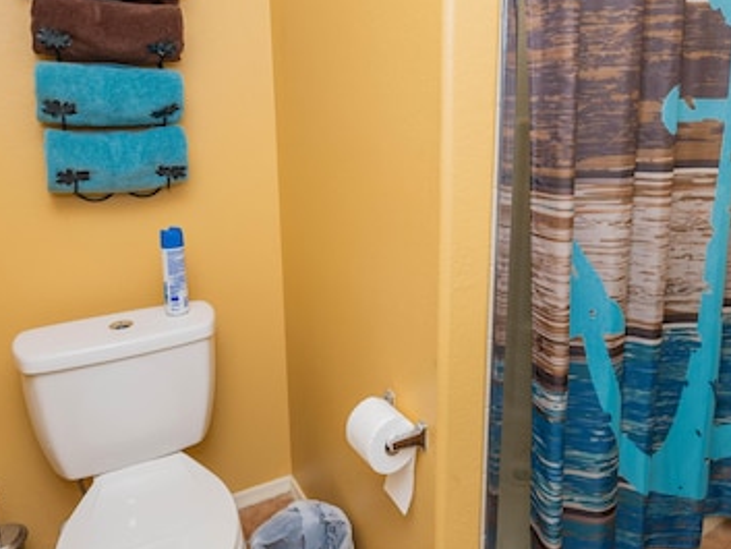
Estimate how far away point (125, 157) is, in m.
1.384
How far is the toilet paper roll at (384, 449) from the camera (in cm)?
110.3
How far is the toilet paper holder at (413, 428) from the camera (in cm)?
107.1
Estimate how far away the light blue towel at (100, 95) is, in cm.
134.2
